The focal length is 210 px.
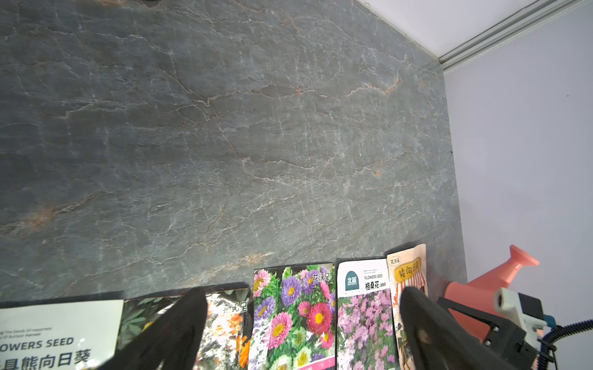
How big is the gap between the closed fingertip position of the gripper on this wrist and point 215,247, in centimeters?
13.8

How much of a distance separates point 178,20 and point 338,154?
237 mm

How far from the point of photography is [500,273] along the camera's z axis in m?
0.388

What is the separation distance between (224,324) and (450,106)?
670mm

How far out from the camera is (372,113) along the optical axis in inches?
14.38

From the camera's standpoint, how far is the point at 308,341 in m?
0.246

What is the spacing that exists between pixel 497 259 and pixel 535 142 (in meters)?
0.251

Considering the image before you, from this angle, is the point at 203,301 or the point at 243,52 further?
the point at 243,52

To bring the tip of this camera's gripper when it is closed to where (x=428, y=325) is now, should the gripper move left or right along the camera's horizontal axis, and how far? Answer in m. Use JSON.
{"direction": "right", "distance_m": 0.042}

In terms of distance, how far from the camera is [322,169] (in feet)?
0.950

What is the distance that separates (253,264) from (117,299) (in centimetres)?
11.1

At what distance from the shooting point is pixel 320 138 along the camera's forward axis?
0.294m

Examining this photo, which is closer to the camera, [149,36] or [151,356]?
[151,356]

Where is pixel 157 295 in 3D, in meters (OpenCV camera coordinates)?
(-0.120, 0.090, 0.177)

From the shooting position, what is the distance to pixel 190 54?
214 mm

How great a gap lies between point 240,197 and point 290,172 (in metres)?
0.068

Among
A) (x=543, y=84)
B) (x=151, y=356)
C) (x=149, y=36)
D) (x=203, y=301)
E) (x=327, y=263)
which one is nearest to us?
(x=151, y=356)

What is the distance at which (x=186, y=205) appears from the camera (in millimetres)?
196

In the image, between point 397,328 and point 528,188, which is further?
point 528,188

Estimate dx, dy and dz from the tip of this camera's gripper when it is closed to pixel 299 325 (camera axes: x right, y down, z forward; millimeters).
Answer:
(0, 106, 147)

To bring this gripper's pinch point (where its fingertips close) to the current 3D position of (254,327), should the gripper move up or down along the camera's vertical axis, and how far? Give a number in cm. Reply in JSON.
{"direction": "down", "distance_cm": 8.9}

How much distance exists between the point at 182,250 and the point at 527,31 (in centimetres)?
77.1

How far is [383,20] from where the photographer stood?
424mm

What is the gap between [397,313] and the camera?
335mm

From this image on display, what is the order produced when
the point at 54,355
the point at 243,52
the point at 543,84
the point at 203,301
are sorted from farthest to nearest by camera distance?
the point at 543,84
the point at 243,52
the point at 54,355
the point at 203,301

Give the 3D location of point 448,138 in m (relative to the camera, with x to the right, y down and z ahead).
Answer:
(0.374, -0.103, 0.522)

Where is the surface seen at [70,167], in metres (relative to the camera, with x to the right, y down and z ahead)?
(-0.174, -0.011, 0.158)
